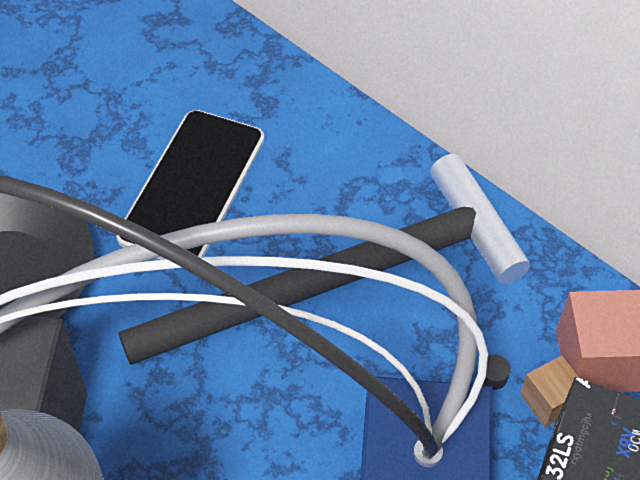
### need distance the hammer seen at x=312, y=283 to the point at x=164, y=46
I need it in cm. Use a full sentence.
Taking depth into account, the hammer seen at x=312, y=283 and the point at x=164, y=46 are 28.8 centimeters apart.

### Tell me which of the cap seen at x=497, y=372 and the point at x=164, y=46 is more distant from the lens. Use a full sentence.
Of the cap seen at x=497, y=372 and the point at x=164, y=46, the one farther from the camera is the point at x=164, y=46.

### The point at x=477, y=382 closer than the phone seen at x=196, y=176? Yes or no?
Yes

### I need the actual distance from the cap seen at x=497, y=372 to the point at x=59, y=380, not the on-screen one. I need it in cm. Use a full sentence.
The segment joining the cap seen at x=497, y=372 and the point at x=59, y=380 has a length of 29.8 centimeters.

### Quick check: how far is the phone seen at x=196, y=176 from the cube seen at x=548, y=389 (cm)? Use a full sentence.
The distance of the phone seen at x=196, y=176 from the cube seen at x=548, y=389 is about 32.0 centimeters.

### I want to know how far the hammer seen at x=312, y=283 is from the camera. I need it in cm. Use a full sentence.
The hammer seen at x=312, y=283 appears at a camera distance of 83.0 centimeters.

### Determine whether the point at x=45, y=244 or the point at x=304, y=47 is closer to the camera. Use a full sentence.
Weighing the point at x=45, y=244 against the point at x=304, y=47 for camera distance, the nearer is the point at x=45, y=244.

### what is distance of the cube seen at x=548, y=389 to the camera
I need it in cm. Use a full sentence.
Relative to the camera, the cube seen at x=548, y=389 sits at a depth of 77.5 centimeters.

